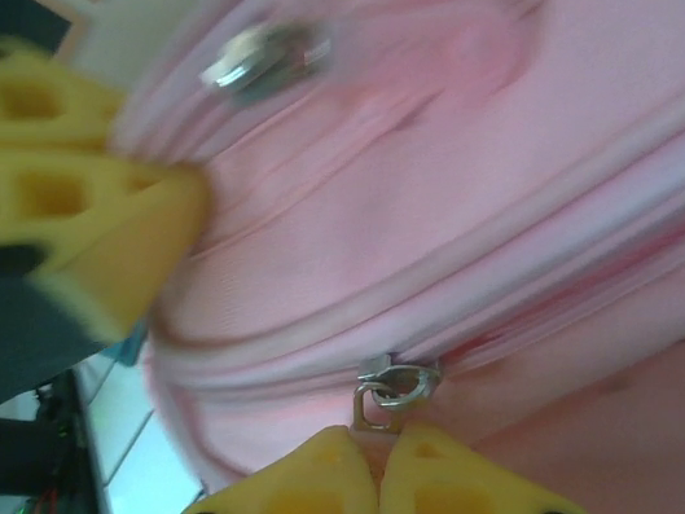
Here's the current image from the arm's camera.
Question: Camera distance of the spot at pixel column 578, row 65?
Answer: around 7 cm

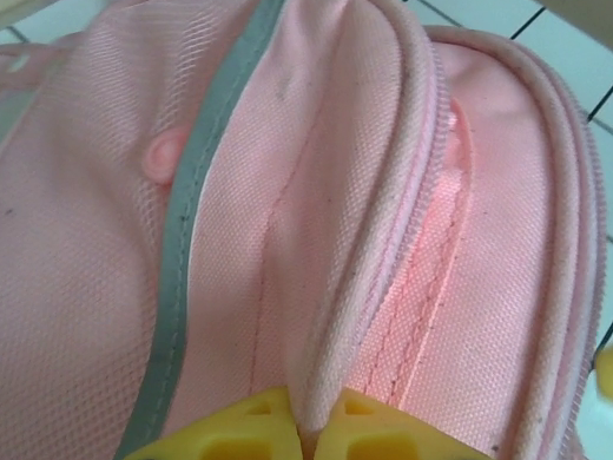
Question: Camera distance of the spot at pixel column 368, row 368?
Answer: around 10 cm

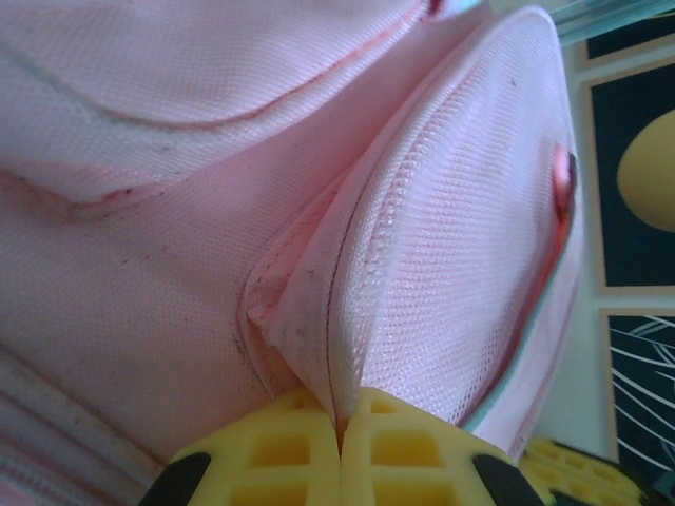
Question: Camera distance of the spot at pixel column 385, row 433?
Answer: around 7 cm

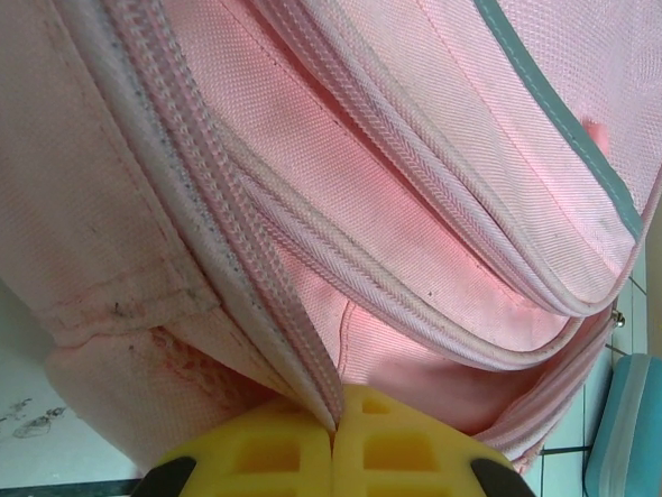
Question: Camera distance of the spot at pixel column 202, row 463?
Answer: around 6 cm

